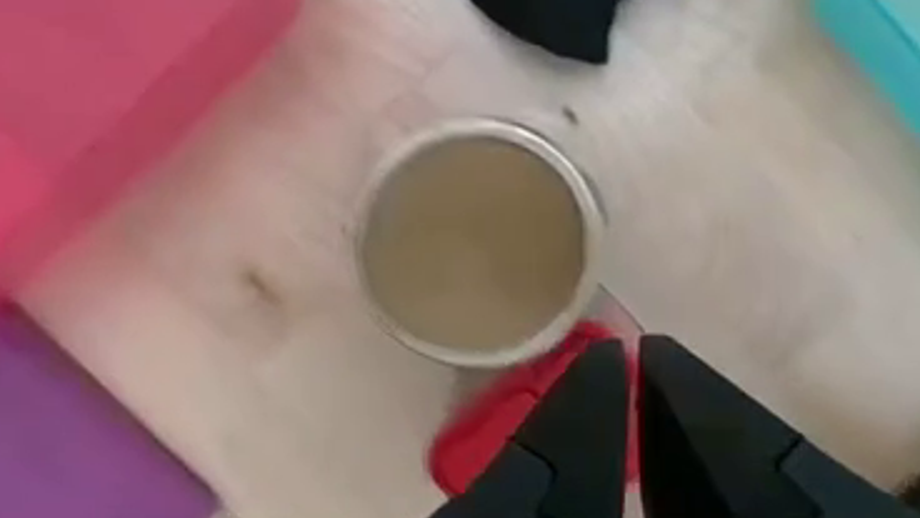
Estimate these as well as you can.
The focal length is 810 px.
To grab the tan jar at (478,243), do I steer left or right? Horizontally, the tan jar at (478,243) is offset from the gripper to the left.
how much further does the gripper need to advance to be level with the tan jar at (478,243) Looking down the gripper's axis, the fingertips are behind the tan jar at (478,243) by 3.0 inches.
